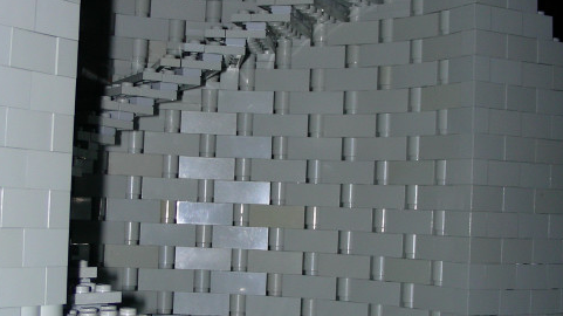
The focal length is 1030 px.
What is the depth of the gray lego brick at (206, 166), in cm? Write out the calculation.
Endpoints: (178, 167), (234, 169)
Actual size ≈ 2.4 cm
Size in the image = √((234 − 178)² + (169 − 167)²) = 56 px
Depth = focal length × actual size ÷ size in the image = 1030 × 2.4 ÷ 56 = 44.1 cm
